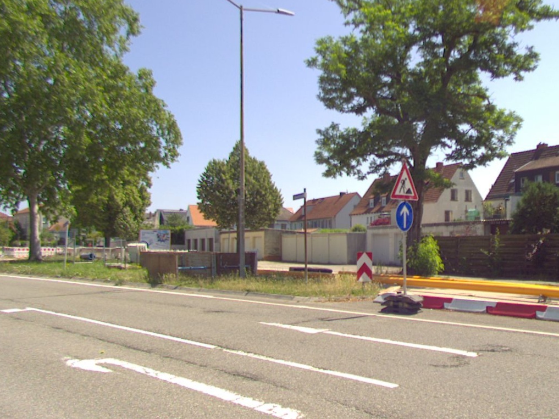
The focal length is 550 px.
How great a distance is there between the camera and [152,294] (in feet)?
56.4

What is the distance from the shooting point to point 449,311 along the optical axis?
10578 millimetres

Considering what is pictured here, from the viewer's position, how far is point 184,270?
21.5 meters

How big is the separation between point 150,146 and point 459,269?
20946mm

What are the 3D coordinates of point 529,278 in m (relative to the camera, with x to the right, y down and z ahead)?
(10.03, 2.68, 20.75)

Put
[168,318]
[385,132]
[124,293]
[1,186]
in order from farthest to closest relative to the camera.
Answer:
1. [1,186]
2. [385,132]
3. [124,293]
4. [168,318]

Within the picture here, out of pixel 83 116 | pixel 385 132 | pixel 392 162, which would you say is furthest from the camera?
pixel 83 116

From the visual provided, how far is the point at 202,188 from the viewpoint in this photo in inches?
1529

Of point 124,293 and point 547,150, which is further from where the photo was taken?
point 547,150

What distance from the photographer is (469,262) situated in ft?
77.5

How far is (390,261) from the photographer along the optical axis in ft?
123

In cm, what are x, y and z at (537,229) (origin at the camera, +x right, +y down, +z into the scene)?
(1059, 78, 2124)

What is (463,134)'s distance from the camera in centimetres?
2075

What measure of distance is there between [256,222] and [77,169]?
38.4 ft

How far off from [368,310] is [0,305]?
9396mm

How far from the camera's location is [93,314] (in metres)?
12.2

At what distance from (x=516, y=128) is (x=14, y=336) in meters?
16.8

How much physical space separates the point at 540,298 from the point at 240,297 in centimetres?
768

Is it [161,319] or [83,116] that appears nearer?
[161,319]

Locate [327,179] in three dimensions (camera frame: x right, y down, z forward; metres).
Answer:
(2.35, -1.38, 26.38)

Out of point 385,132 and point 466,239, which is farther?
point 466,239

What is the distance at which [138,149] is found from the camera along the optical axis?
36644 millimetres

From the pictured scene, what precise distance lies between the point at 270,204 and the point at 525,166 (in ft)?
104
